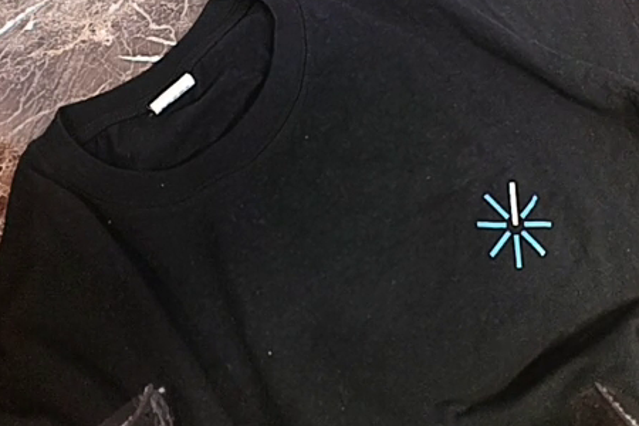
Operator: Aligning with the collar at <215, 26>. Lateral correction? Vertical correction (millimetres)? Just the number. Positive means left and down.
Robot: [103, -46]
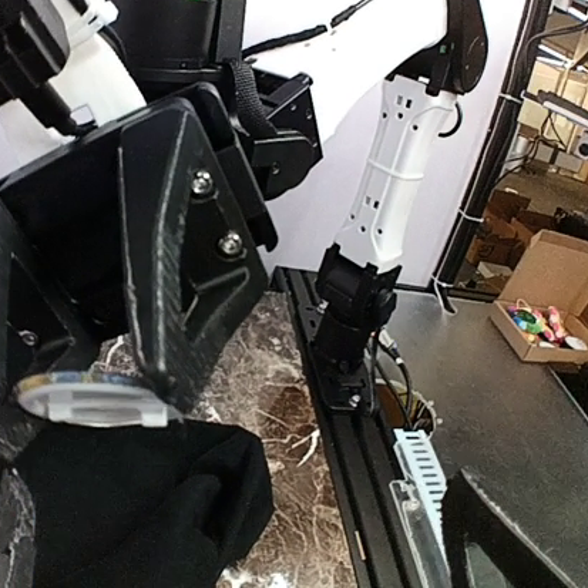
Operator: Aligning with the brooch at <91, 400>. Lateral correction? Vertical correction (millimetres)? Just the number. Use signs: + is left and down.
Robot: [30, -20]
